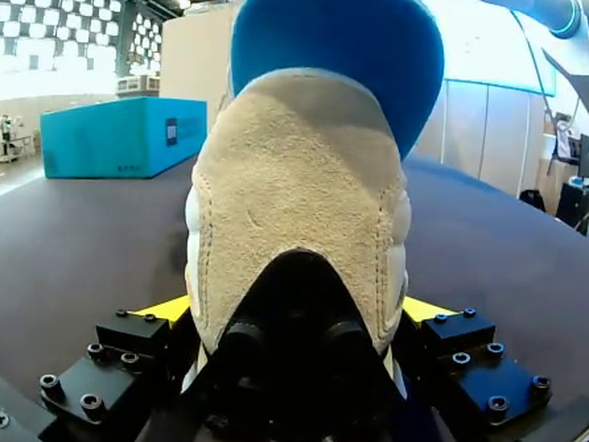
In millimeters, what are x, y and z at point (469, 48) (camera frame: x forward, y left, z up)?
(1357, -1210, 1147)

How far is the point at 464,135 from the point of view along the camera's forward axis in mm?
2109

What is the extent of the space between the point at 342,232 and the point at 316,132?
31mm

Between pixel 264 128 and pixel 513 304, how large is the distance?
0.646ft

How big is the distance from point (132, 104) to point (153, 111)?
4.3 cm

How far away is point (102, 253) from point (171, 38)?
2.835 metres

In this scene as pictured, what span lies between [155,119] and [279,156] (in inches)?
17.55

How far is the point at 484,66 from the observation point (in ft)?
4.392

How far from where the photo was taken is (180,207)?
313mm

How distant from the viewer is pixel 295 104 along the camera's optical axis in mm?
81

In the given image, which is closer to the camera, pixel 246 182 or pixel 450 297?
pixel 246 182

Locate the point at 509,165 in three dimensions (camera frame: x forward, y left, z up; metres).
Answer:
(2.110, -2.110, 0.481)

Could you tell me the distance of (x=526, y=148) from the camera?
77.38 inches

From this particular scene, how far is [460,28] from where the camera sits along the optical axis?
1339 millimetres

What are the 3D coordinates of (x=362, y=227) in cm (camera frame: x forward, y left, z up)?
(8.0, -2.0, -0.2)

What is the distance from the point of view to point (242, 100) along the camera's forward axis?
0.269 ft

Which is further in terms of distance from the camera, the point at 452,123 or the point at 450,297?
the point at 452,123

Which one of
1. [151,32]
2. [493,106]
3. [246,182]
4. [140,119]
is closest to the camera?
[246,182]

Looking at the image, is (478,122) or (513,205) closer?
(513,205)

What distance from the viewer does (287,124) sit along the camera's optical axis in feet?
0.265

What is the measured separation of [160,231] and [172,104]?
353 millimetres

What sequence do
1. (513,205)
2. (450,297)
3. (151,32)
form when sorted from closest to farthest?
(450,297), (513,205), (151,32)

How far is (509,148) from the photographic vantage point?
2.046 meters
